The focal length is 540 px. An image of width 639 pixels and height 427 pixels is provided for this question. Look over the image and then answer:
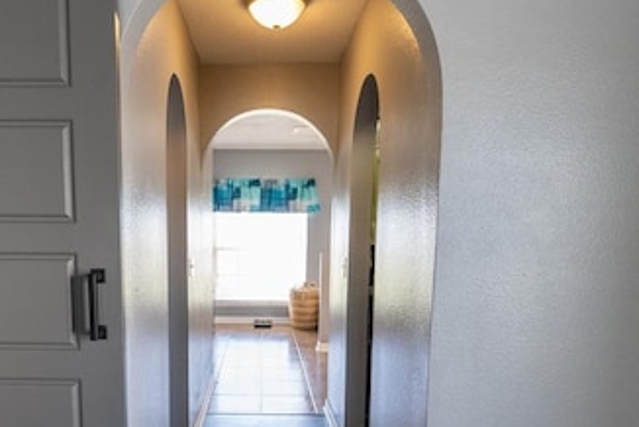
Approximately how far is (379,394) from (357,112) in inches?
58.3

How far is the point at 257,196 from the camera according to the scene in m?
7.16

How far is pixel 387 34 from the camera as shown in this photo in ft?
7.51

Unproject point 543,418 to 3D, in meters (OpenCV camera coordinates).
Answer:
(0.65, 0.61, 1.61)

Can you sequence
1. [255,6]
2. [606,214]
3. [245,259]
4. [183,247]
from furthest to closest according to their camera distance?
[245,259]
[183,247]
[255,6]
[606,214]

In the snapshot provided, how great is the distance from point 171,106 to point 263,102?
90 centimetres

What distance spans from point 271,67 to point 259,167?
3779 millimetres

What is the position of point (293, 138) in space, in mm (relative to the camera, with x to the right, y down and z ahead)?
(-372, -879, 6697)

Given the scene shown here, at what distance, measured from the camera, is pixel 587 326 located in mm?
1628

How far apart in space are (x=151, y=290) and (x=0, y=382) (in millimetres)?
680

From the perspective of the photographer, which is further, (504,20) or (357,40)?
(357,40)

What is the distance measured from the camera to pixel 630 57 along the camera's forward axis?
1.65 m

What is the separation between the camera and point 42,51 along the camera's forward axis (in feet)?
4.64

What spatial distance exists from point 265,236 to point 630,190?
6.27 meters

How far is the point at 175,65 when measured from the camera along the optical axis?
254cm

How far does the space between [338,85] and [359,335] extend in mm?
1588

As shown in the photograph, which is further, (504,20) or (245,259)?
(245,259)

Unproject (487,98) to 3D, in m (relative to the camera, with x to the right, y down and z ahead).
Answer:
(0.44, -0.30, 1.59)

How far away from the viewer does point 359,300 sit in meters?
3.12

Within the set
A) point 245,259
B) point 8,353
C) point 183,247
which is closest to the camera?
point 8,353

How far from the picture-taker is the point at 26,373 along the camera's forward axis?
139 centimetres

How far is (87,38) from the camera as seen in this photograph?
4.68 feet

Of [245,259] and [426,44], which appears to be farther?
[245,259]
